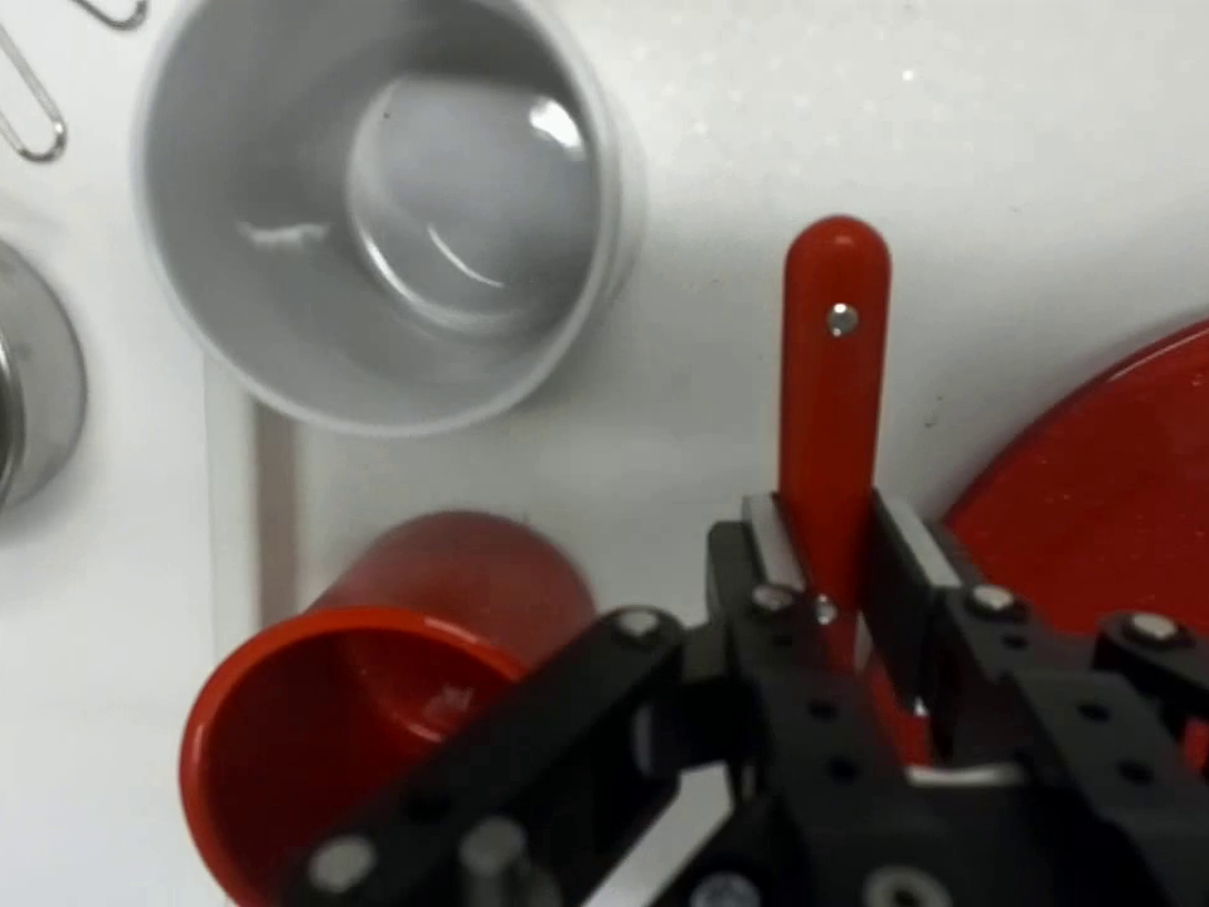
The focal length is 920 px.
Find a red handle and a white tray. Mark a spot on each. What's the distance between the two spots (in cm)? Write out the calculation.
Red handle: at (838, 262), depth ≈ 14.5 cm
White tray: at (1123, 165), depth ≈ 23.5 cm
Difference in the image plane ≈ 10.0 cm
Depth difference = 23.5 - 14.5 = 9.0 cm
Total distance = sqrt(difference in the image plane^2 + depth difference^2) = sqrt(10.0^2 + 9.0^2) = 13.5 cm
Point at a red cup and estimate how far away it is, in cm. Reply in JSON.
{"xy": [345, 690], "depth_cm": 24.8}
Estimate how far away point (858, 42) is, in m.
0.230
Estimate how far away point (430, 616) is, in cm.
17.9
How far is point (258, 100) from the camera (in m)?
0.193
